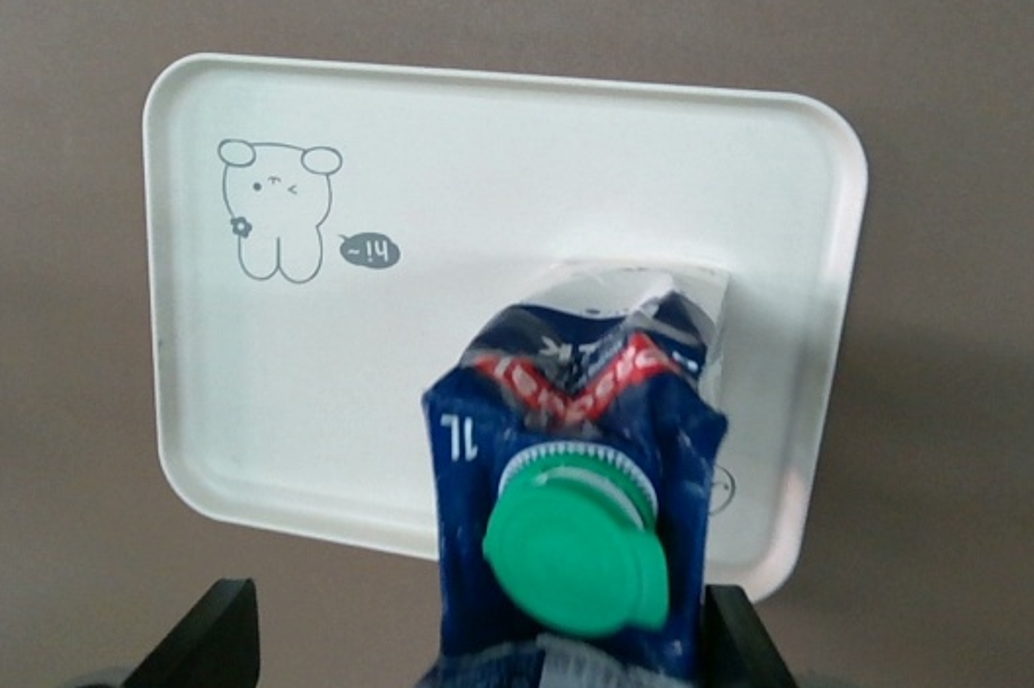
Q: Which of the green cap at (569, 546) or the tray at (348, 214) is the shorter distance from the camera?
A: green cap
